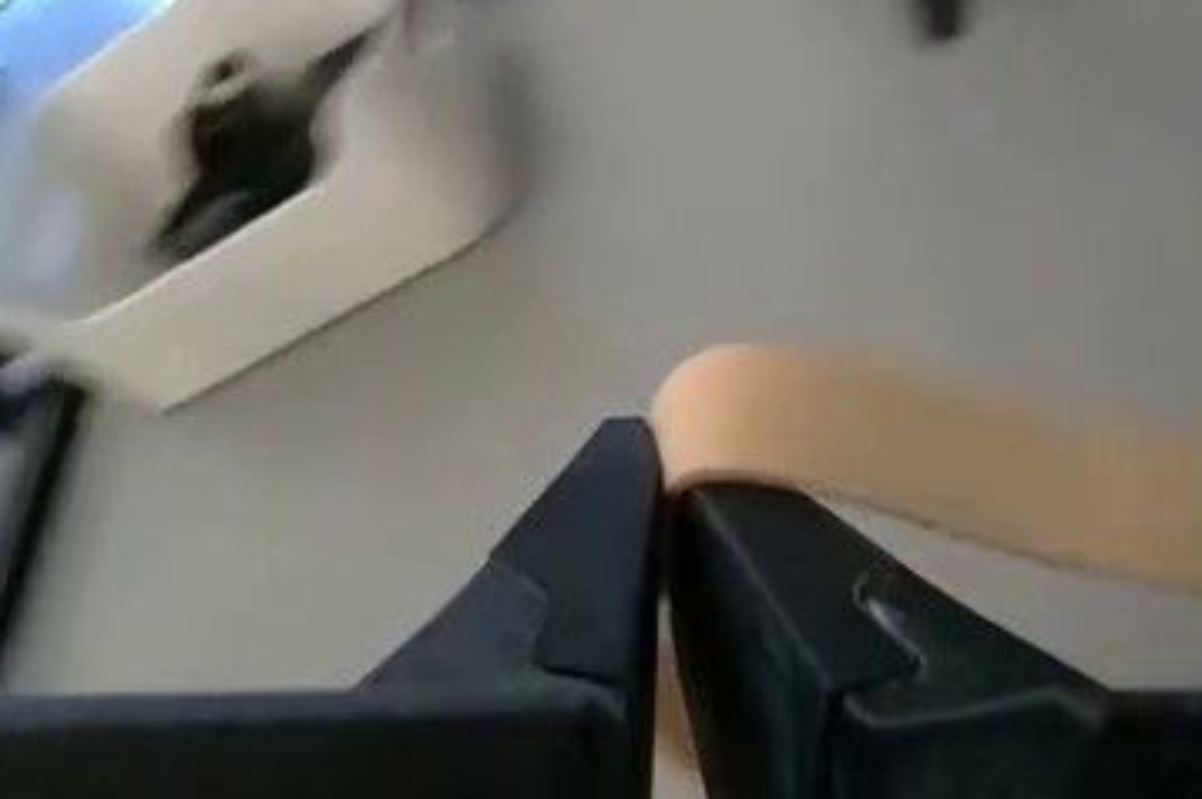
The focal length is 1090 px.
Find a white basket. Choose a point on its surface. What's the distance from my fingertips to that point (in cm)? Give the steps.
Where the fingertips would meet: pixel (658, 475), depth ≈ 11.0 cm
White basket: pixel (139, 327), depth ≈ 37.7 cm
Ahead = object depth - fingertip depth = 37.7 - 11.0 = 26.7 cm
Right of the fingertips ≈ -15.5 cm
Down from the fingertips ≈ -0.5 cm
Distance = sqrt(ahead^2 + right^2 + down^2) = sqrt(26.7^2 + (-15.5)^2 + (-0.5)^2) = 30.9 cm
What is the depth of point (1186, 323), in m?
0.230
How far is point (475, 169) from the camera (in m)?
0.364
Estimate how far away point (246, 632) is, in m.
0.330
